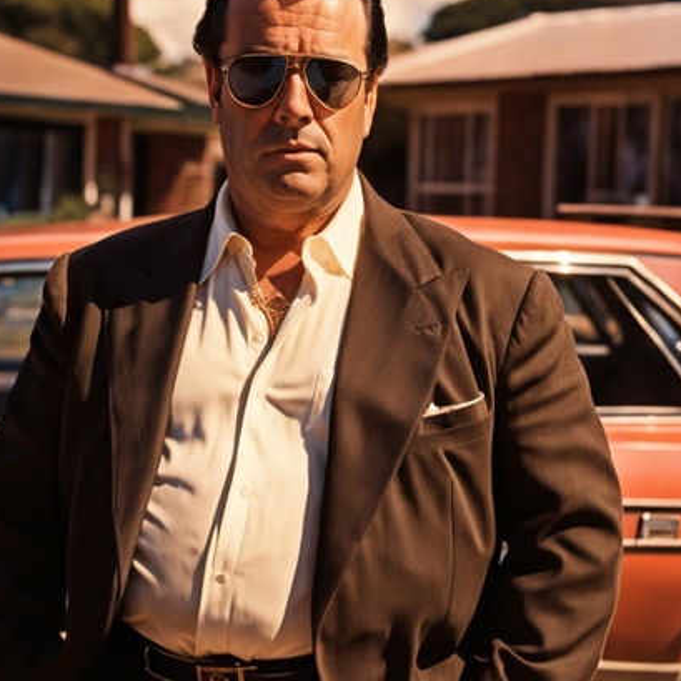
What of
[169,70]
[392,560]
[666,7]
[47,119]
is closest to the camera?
[392,560]

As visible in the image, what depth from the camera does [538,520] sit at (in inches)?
93.8

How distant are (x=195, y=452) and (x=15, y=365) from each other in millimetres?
3884

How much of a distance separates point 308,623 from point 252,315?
443 mm

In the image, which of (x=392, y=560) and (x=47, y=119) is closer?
(x=392, y=560)

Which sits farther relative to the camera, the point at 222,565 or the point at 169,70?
the point at 169,70

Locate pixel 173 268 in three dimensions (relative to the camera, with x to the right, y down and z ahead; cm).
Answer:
(-24, -10, 248)

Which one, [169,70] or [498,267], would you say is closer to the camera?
[498,267]

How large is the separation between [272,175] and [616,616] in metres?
2.55

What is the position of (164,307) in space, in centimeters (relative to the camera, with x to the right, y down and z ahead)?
(-25, -5, 243)

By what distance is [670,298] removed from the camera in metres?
4.88

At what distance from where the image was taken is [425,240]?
2517mm

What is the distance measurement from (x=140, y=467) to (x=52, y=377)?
0.78 ft

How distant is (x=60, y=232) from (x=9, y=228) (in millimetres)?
202

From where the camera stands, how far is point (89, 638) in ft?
7.58

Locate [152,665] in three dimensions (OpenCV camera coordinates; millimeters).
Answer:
(-258, 445, 2359)

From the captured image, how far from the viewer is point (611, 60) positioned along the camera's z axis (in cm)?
2355

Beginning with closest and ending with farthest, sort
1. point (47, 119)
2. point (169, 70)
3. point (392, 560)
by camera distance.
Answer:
point (392, 560)
point (47, 119)
point (169, 70)

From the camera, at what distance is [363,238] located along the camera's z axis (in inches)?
97.8

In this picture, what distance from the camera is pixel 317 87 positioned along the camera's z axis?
2.42 meters

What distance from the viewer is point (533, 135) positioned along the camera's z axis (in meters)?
25.2

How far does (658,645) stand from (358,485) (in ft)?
8.52

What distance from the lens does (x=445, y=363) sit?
235cm
